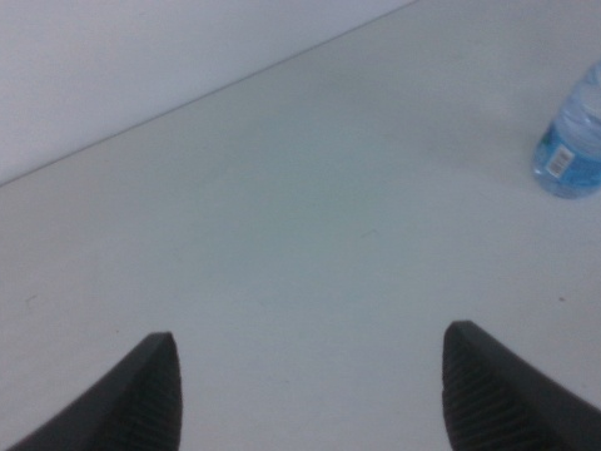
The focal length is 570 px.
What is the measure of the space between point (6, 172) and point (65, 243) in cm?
9.0

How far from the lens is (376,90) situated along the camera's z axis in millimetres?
578

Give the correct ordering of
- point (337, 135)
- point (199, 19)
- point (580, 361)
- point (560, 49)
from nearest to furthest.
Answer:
point (580, 361)
point (199, 19)
point (337, 135)
point (560, 49)

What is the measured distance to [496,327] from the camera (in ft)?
1.432

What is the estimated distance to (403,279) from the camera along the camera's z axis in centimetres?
46.0

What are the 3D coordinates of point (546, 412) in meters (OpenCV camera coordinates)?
(0.035, 0.027, 0.082)

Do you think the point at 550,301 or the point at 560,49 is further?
the point at 560,49

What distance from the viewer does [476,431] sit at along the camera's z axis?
103 millimetres

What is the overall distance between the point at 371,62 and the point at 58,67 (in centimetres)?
30.9

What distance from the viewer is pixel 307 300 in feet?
1.480

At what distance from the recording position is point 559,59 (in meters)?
0.597

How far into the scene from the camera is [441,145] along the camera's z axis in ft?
1.761

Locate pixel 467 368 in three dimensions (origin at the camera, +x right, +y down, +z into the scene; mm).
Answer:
(31, 27, 105)

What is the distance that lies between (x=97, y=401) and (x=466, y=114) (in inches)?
20.72

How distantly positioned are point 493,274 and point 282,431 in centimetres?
20.9

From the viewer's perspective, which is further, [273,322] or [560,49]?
[560,49]

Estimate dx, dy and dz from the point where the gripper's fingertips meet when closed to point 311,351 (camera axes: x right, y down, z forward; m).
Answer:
(0.004, 0.064, 0.308)

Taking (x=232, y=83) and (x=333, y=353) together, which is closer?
(x=333, y=353)

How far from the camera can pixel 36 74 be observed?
17.78 inches

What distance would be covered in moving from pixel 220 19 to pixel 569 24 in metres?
0.385

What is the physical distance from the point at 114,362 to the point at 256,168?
0.209 meters

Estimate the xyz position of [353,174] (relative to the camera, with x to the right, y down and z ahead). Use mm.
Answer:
(49, -47, 520)

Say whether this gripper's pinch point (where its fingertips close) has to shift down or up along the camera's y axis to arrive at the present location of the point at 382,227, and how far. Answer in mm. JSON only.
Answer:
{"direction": "up", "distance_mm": 29}

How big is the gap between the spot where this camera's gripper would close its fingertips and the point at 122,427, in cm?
4.7

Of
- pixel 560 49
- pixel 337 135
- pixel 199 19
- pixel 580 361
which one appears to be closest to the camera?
pixel 580 361

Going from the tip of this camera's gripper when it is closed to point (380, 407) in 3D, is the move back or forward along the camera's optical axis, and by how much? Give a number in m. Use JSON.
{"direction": "forward", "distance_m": 0.285}

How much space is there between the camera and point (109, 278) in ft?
1.520
